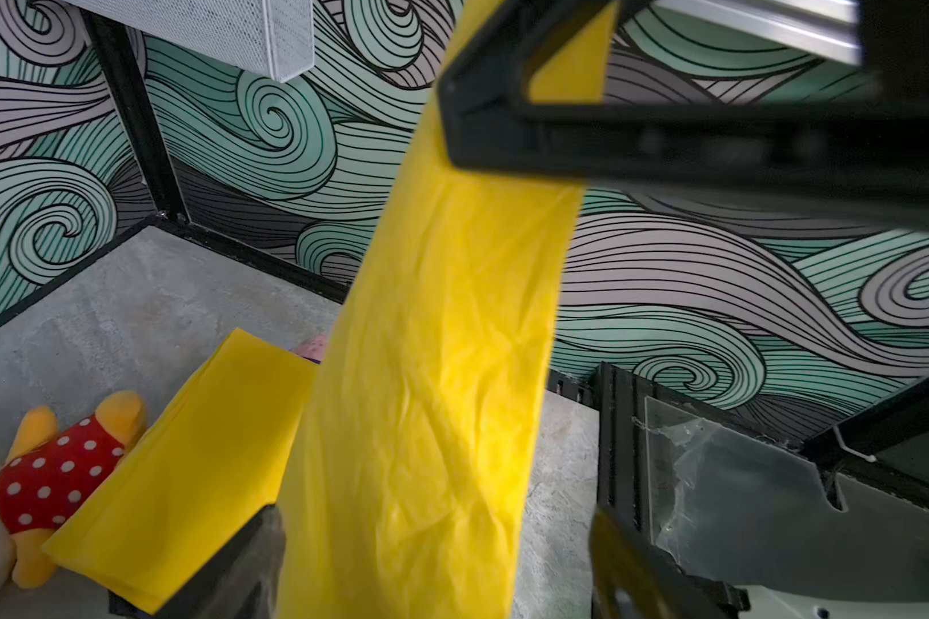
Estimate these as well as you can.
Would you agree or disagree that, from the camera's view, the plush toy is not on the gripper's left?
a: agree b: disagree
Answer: b
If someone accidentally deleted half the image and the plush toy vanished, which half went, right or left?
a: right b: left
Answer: b
